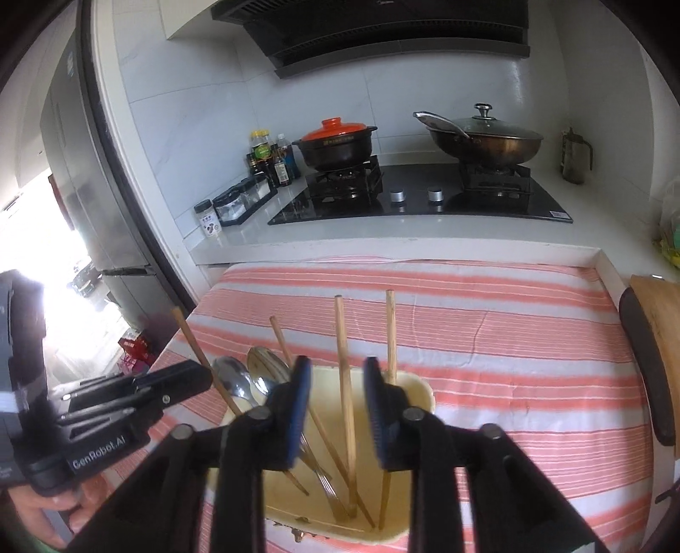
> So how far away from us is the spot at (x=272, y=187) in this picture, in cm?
Roughly 88.4 cm.
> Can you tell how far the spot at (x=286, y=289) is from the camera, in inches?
Roughly 20.1 in.
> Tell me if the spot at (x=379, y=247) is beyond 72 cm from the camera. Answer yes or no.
No.
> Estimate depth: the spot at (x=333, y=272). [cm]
Roughly 51.4 cm.
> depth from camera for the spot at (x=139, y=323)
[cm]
Roughly 123.5 cm.
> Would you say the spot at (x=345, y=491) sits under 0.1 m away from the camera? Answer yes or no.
No.
